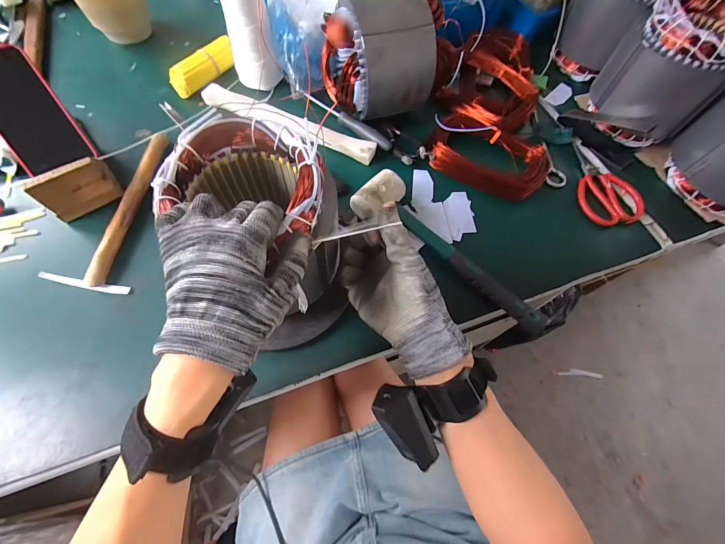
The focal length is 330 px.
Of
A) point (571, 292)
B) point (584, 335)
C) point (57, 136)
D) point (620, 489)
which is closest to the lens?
point (57, 136)

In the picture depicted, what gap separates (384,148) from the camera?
0.507 meters

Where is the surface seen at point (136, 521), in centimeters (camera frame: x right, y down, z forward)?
(-12.9, 14.3, 18.9)

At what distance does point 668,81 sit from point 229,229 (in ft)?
1.938

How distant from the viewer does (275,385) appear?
37.5 cm

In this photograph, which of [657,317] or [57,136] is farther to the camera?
[657,317]

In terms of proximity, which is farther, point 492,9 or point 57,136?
point 492,9

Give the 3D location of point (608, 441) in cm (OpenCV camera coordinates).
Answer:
(76.2, 52.6, 102.6)

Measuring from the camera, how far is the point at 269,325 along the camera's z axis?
0.733 ft

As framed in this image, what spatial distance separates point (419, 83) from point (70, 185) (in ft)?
1.550

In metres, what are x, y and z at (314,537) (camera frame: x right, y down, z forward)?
(-0.060, 0.334, 0.416)

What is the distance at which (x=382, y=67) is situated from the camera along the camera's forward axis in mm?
441

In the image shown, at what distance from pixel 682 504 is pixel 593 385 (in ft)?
1.255

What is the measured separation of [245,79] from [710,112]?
26.90 inches

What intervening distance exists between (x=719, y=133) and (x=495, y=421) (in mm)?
487

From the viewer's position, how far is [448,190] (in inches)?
19.76

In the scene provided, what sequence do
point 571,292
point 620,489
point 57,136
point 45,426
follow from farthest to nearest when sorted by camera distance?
point 620,489, point 571,292, point 57,136, point 45,426

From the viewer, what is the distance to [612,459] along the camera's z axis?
100.1 cm

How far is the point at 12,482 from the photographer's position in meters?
0.315

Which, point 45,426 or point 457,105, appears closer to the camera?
point 45,426

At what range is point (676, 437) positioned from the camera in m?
1.008

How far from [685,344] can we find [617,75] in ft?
3.690

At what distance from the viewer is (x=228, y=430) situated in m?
0.973
